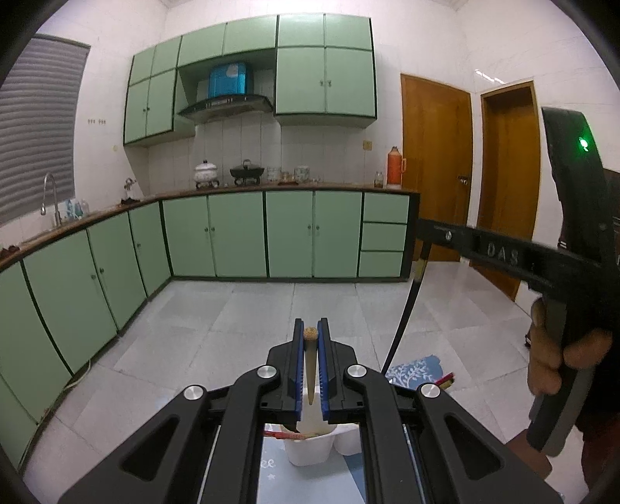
**Question:** how far away is the point at column 357, row 235 from the blue patterned mat @ column 415, row 370
Answer in m. No need to be exact.
**Answer:** ~1.4 m

**Question:** Would the point at column 164, row 191 be more than 5.4 m from the camera in this shot?
**Answer:** No

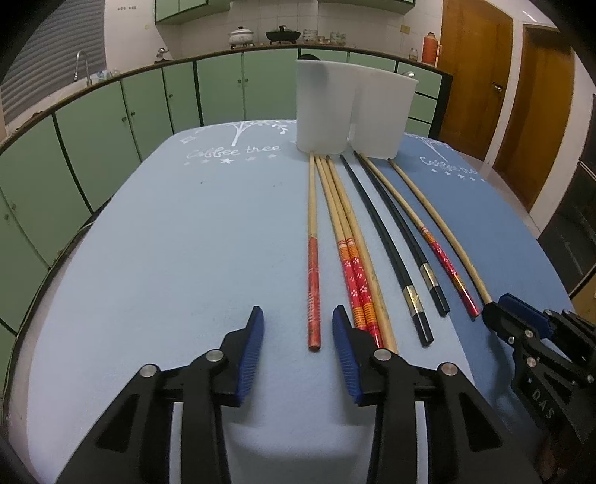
**Question:** how far away is the point at column 460, row 267 from the point at column 413, row 129
Answer in m. No need to be exact.
**Answer:** ~1.9 m

**Question:** Would the white two-part holder @ column 354, row 108 be more than 0.32 m from the camera in this shot?
**Answer:** No

